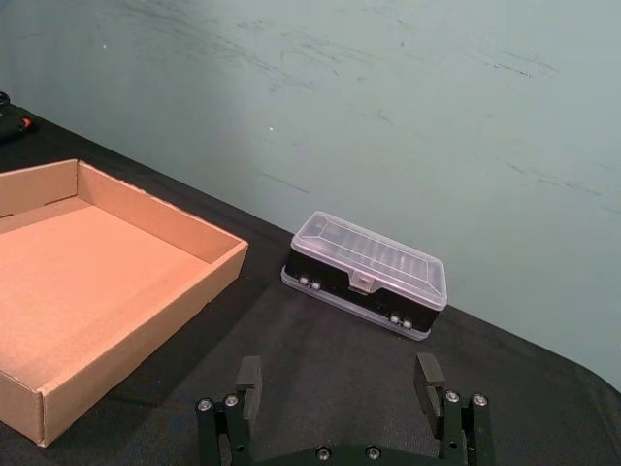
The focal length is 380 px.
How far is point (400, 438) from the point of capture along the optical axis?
265 mm

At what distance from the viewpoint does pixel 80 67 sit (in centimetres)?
82.7

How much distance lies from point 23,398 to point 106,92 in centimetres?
81.6

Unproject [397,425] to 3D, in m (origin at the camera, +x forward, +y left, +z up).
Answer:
(0.274, -0.063, -0.139)

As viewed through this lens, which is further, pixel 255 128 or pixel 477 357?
pixel 255 128

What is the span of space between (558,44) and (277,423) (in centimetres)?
61.0

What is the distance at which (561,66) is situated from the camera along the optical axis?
54.1 cm

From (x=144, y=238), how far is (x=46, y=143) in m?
0.235

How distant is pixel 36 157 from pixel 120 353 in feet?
1.125

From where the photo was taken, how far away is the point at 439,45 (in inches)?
23.02

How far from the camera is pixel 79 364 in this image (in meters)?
0.190

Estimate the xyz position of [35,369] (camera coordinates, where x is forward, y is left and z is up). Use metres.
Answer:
(0.223, 0.161, -0.080)

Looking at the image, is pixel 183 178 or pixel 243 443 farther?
pixel 183 178

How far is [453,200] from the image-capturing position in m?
0.659

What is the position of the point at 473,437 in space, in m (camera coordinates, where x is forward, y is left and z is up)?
(0.123, -0.053, -0.066)

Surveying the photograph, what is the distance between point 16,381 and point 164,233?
0.209m

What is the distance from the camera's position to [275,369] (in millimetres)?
283

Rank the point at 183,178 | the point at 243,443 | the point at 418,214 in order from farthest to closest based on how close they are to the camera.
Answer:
the point at 183,178 → the point at 418,214 → the point at 243,443

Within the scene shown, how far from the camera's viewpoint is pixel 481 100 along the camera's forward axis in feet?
1.938

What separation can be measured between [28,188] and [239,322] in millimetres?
228

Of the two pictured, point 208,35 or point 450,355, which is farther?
point 208,35

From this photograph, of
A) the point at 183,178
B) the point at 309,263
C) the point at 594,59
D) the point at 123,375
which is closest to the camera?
the point at 123,375

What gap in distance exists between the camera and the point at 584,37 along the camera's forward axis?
0.521 meters
